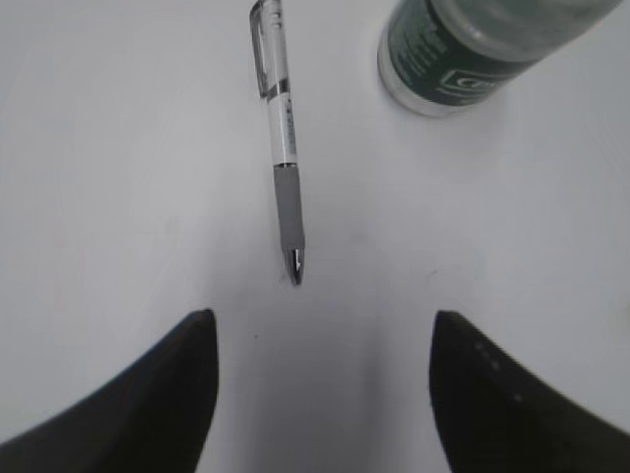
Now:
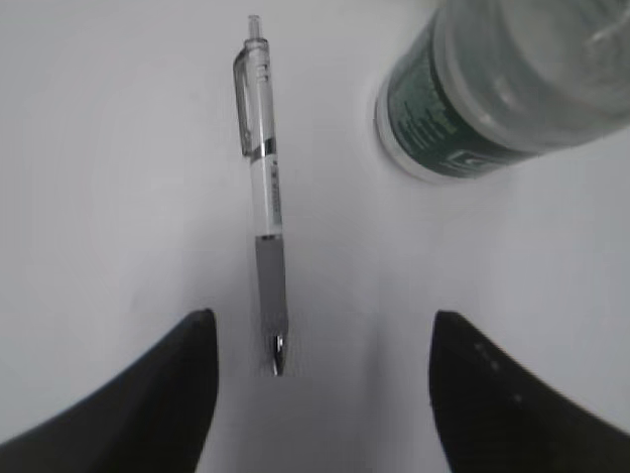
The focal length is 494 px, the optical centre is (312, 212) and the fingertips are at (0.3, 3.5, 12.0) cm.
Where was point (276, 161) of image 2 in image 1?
[290, 99]
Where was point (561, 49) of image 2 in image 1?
out of view
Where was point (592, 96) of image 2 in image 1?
out of view
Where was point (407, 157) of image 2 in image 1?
[408, 91]
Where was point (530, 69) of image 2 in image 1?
out of view
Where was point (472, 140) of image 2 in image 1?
[462, 56]
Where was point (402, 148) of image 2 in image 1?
[403, 82]
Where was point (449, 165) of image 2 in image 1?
[444, 91]
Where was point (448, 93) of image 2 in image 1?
[439, 13]
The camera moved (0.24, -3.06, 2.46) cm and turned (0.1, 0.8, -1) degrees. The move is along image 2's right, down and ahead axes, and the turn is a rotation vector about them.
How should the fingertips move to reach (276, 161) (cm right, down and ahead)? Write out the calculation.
Same point in image 1: (290, 99)
Lens distortion: small
Corrected for the turn = (290, 99) rotated by (-0.1, -0.8, 1) degrees = (285, 99)
Shift in y = 99 - 161 = -62 px
Pixels from centre = 99 - 212 = -113 px
Depth = (focal length · move down - pixels from centre · move ahead) / shift = (494 · (-3.06) - (-113) · 2.46) / (-62) = (-1511.64 - (-277.98)) / (-62) = -1233.66 / (-62) = 19.9 cm
Right of the camera = (x - centre x) · depth / focal length = (276 - 312) · 19.9 / 494 = -1.5 cm
Down from the camera = (y - centre y) · depth / focal length = (161 - 212) · 19.9 / 494 = -2.1 cm
Offset = (right, down, depth) - fingertips = (-1.5, -2.1, 19.9) - (0.3, 3.5, 12.0) = (-1.8, -5.6, 7.9) cm
If I closed now, would that point be between the fingertips? no
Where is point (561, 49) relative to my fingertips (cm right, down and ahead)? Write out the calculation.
Same point in image 1: out of view, so can't triangulate
Depth ≈ 10.4 cm
Right of the camera = (x - centre x) · depth / focal length = (561 - 312) · 10.4 / 494 = 5.2 cm
Down from the camera = (y - centre y) · depth / focal length = (49 - 212) · 10.4 / 494 = -3.4 cm
Offset = (right, down, depth) - fingertips = (5.2, -3.4, 10.4) - (0.3, 3.5, 12.0) = (4.9, -6.9, -1.6) cm
If I closed now, would that point be between the fingertips? no
